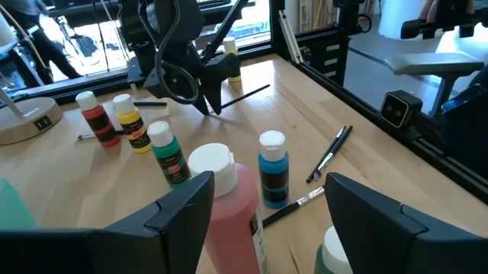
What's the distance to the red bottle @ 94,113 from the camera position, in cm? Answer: 40.8 cm
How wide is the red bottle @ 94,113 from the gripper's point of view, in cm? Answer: 3.2 cm
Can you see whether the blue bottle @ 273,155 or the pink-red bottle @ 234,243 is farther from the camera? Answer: the blue bottle
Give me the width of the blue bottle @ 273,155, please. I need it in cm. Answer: 3.2 cm
